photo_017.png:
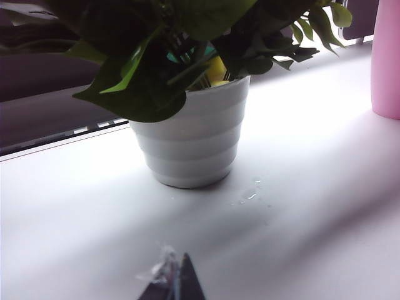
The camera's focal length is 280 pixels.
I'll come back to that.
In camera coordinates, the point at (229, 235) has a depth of 27.8 centimetres.
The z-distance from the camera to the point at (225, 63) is 20.1 centimetres.
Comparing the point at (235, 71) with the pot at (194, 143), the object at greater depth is the pot at (194, 143).
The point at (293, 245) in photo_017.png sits 26.2 centimetres from the camera.
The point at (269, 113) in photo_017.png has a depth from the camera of 51.8 centimetres.
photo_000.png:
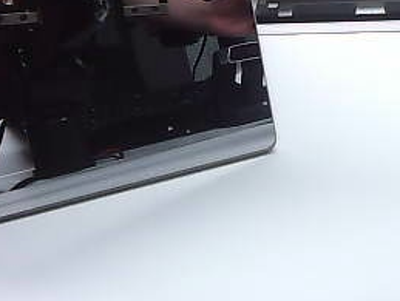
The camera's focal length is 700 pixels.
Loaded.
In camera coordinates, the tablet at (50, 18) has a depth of 32.5 centimetres.
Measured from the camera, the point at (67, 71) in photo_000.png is 33.5 centimetres away.
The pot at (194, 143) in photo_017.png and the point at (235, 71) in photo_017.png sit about 11.8 centimetres from each other.
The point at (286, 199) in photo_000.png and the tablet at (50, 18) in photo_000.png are 13.7 centimetres apart.
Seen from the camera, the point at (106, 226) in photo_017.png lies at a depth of 29.9 centimetres.
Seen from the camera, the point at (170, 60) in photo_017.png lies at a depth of 22.1 centimetres.
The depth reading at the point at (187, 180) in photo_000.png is 35.9 centimetres.
